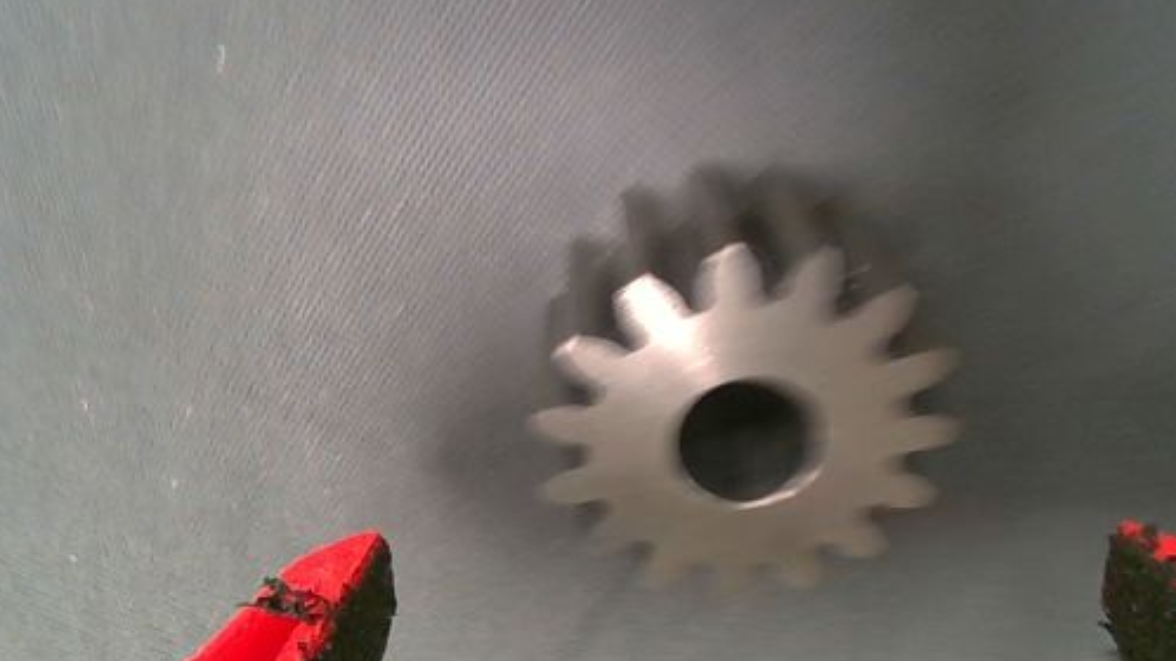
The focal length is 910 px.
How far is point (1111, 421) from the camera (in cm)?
11.9
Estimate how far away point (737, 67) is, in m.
0.10
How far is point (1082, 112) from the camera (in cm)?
10.0
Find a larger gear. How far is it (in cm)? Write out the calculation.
Position in the image: (745, 423)
Edge pixels: (583, 246), (883, 547)
Apparent size = sqrt((883 - 583)^2 + (547 - 246)^2) = 425 px
Real size: about 4.6 cm
Distance from the camera = focal length * real size / apparent size = 910 * 4.6 / 425 = 9.8 cm
